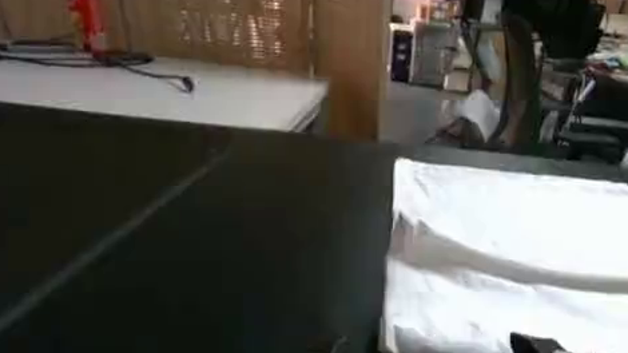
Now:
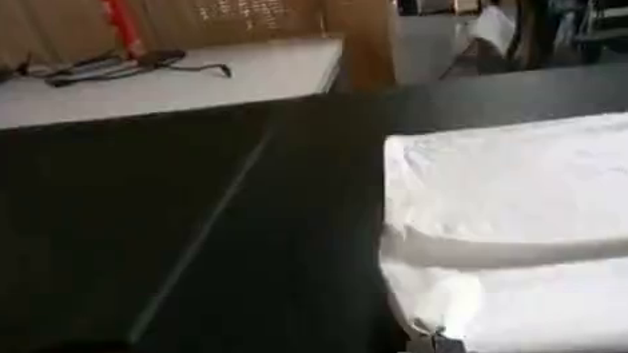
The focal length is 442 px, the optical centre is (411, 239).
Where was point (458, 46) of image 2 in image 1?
[443, 120]
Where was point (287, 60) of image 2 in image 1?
[264, 90]
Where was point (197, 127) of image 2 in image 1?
[125, 137]
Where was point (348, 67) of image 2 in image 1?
[327, 113]
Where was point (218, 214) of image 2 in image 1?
[94, 259]
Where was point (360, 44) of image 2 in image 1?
[345, 95]
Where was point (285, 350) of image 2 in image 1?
out of view
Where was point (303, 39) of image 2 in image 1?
[288, 74]
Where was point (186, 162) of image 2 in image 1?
[88, 176]
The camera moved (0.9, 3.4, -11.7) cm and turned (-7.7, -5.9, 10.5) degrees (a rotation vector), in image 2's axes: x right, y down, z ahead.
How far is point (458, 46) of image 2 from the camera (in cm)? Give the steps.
In image 1: (443, 120)
Lens distortion: small
Without the rotation = (443, 120) rotated by (7.7, 5.9, -10.5) degrees = (462, 44)
Parallax in x = 462 − 458 = 4 px, too small to triangulate
Depth by eye ≈ 404.8 cm
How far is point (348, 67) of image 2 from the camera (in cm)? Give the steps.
In image 1: (327, 113)
Lens distortion: small
Without the rotation = (327, 113) rotated by (7.7, 5.9, -10.5) degrees = (343, 63)
Parallax in x = 343 − 348 = -5 px, too small to triangulate
Depth by eye ≈ 125.7 cm
